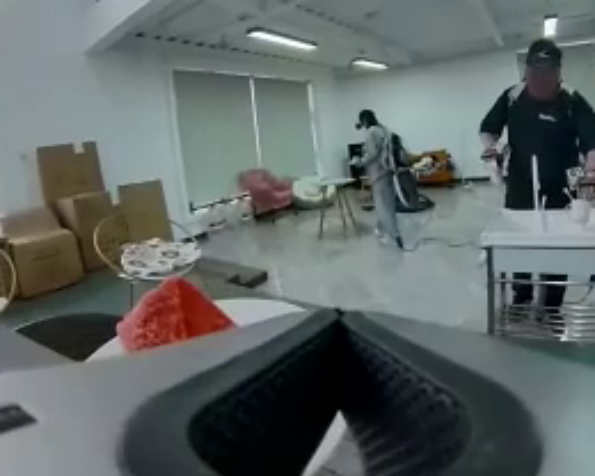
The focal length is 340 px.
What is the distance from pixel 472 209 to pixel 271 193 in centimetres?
293.5

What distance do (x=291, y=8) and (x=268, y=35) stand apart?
39.1 cm

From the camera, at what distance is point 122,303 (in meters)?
2.450

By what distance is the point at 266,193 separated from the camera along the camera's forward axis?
530.3cm

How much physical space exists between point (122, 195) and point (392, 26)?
155.90 inches

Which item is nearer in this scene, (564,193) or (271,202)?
(564,193)

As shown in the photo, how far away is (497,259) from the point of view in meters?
1.362

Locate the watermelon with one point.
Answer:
(168, 314)

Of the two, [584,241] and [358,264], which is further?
[358,264]

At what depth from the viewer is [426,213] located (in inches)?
173.91

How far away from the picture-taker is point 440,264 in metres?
2.986

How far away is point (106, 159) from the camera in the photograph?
375.4cm

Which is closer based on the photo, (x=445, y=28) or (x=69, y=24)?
(x=69, y=24)

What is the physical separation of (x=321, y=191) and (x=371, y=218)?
132.8 centimetres

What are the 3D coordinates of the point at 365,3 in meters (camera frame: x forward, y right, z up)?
(3.107, 0.696, 2.518)

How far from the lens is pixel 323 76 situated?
231.61 inches

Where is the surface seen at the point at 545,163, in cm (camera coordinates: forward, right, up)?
(144.6, 124.3, 31.3)

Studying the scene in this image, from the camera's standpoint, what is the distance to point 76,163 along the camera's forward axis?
128.79 inches
